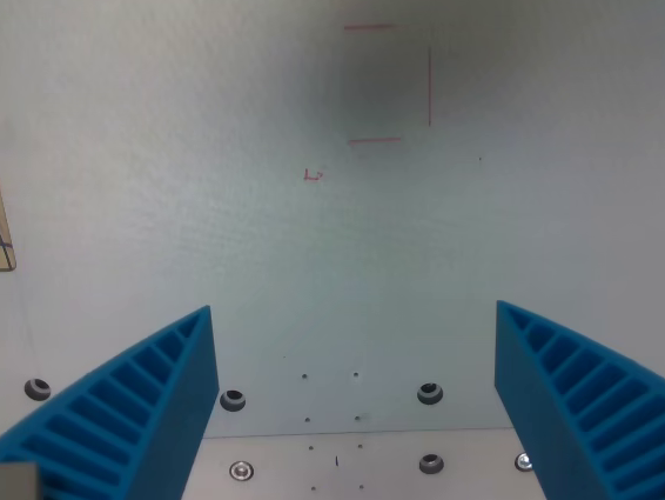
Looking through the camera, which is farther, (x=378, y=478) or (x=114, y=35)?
(x=378, y=478)

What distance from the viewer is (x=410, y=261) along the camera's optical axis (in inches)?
14.15

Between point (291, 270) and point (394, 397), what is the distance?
95 millimetres

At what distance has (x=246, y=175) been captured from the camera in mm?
342

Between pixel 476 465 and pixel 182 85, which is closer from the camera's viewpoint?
pixel 182 85

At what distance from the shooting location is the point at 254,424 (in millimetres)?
399

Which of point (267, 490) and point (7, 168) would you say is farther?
point (267, 490)

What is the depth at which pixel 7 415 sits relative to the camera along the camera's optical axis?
39.5 centimetres

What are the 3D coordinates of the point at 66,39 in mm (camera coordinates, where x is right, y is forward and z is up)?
(-115, 317, 91)

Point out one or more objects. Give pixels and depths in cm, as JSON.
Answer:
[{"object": "rectangle", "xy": [388, 84], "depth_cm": 32.4}]

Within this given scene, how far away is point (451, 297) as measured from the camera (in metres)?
0.367

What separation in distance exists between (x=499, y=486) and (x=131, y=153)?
0.278 metres

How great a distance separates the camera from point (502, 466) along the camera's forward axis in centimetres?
41.0

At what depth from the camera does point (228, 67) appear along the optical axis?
32.1cm

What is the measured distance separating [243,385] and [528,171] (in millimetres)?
187

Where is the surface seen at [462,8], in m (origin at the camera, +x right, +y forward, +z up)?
(0.056, 0.311, 0.104)

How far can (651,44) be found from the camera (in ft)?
1.038

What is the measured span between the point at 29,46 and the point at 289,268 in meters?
0.154
